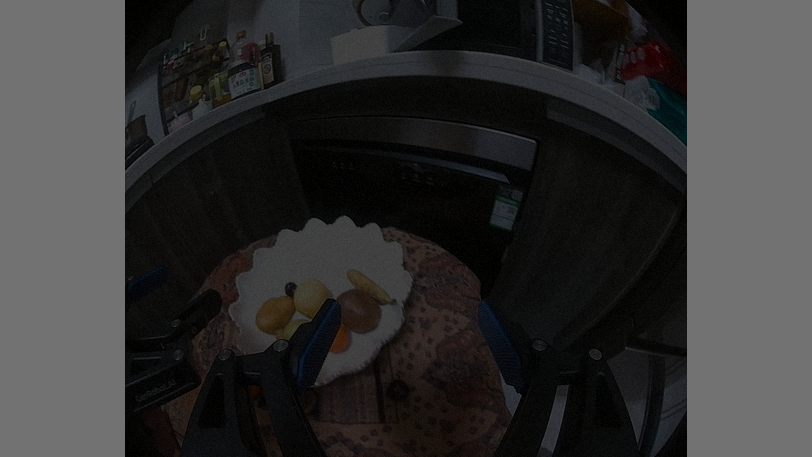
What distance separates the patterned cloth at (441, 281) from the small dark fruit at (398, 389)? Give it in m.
0.188 m.
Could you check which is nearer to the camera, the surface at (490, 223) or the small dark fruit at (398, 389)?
The small dark fruit at (398, 389).
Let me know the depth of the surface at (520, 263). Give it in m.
0.408 m.
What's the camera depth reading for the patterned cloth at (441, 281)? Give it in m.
0.351 m.
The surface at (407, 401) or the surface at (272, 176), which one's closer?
The surface at (407, 401).
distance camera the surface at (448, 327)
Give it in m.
0.292 m.
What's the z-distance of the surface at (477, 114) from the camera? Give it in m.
0.272 m.
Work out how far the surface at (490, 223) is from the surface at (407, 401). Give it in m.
0.328 m.
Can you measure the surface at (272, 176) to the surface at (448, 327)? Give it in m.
0.606 m.
